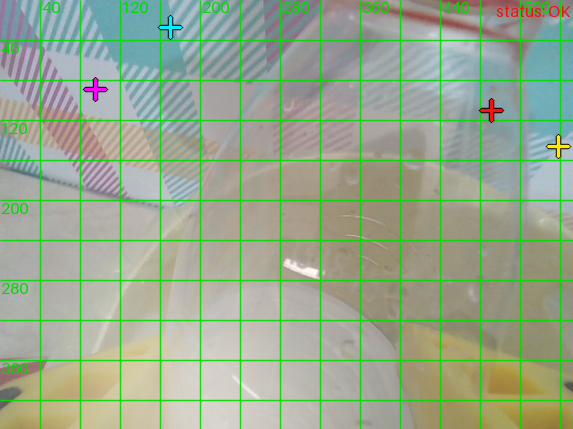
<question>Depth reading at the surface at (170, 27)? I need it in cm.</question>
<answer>32.0 cm</answer>
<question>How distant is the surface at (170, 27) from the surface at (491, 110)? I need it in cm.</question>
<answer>29.3 cm</answer>
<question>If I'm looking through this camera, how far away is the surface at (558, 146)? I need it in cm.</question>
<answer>30.0 cm</answer>
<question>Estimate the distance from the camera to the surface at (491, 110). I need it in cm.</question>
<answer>29.5 cm</answer>
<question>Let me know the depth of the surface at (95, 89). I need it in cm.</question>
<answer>41.6 cm</answer>
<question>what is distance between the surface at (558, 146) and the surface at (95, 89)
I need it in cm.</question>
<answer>48.3 cm</answer>
